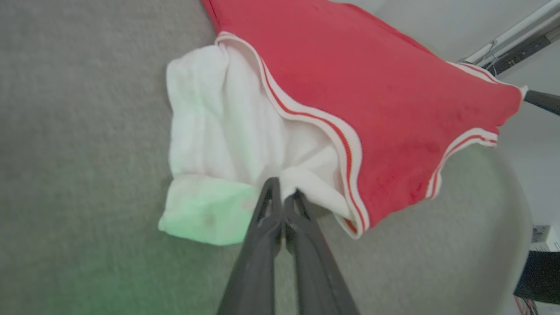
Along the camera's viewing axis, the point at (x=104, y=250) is 12cm out.
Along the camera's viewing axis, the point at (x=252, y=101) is 17cm out.
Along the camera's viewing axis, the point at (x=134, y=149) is 15cm out.
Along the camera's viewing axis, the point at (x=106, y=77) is 16cm out.
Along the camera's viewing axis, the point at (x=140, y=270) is 12cm out.
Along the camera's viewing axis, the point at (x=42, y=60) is 15cm out.
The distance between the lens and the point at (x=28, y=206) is 11cm.
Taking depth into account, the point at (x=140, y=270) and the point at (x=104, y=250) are 2cm apart.
